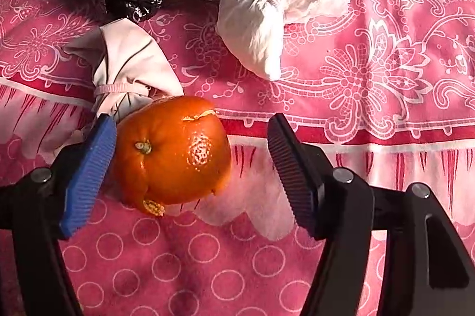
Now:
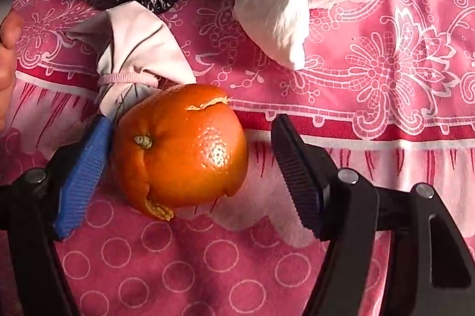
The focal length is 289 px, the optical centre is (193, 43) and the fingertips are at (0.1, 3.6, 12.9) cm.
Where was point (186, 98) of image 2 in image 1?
[180, 109]
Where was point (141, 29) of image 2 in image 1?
[132, 44]
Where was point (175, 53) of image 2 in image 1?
[163, 65]
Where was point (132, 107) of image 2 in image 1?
[127, 115]
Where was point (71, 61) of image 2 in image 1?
[68, 73]
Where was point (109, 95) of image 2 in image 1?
[104, 104]
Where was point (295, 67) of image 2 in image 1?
[271, 78]
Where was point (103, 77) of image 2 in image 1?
[99, 88]
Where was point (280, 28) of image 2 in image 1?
[256, 44]
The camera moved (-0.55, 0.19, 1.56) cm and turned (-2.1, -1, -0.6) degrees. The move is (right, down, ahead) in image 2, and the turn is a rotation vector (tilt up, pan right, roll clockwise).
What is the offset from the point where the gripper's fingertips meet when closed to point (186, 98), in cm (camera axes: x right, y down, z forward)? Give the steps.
Same point in image 1: (180, 109)
Lens distortion: too large to triangulate
Estimated depth ≈ 10.9 cm
Right of the camera = (x − centre x) × depth ÷ focal length = (186 − 193) × 10.9 ÷ 289 = -0.3 cm
Down from the camera = (y − centre y) × depth ÷ focal length = (98 − 43) × 10.9 ÷ 289 = 2.1 cm
From the fingertips = (right, down, depth) − fingertips = (-0.3, 2.1, 10.9) − (0.1, 3.6, 12.9) = (-0.4, -1.5, -2.0) cm
Between the fingers? no
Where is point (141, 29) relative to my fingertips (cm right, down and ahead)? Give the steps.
Same point in image 1: (132, 44)
Lens distortion: small
With the camera's turn undone = (132, 44) rotated by (2.1, 1, 0.6) degrees = (137, 33)
Disparity in x = 137 − 141 = -4 px, too small to triangulate
Estimated depth ≈ 14.5 cm
Right of the camera = (x − centre x) × depth ÷ focal length = (141 − 193) × 14.5 ÷ 289 = -2.6 cm
Down from the camera = (y − centre y) × depth ÷ focal length = (29 − 43) × 14.5 ÷ 289 = -0.7 cm
From the fingertips = (right, down, depth) − fingertips = (-2.6, -0.7, 14.5) − (0.1, 3.6, 12.9) = (-2.7, -4.3, 1.6) cm
Between the fingers? no
